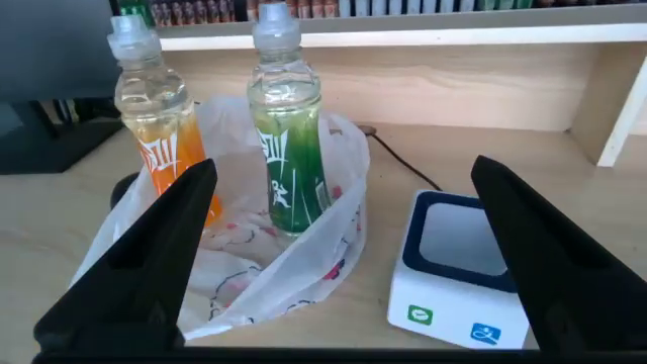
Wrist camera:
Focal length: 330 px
<question>Determine the distance from the green bottle near (288, 131) to the scanner near (460, 273).
[A] 19.8 centimetres
[B] 9.4 centimetres</question>
<answer>[A] 19.8 centimetres</answer>
<question>Range to the orange bottle near (162, 131)?
[A] 17.2 centimetres
[B] 33.6 centimetres</question>
<answer>[B] 33.6 centimetres</answer>
<question>Can you tell if the green bottle near (288, 131) is closer to the camera than the scanner near (460, 273)?
[A] Yes
[B] No</question>
<answer>[B] No</answer>
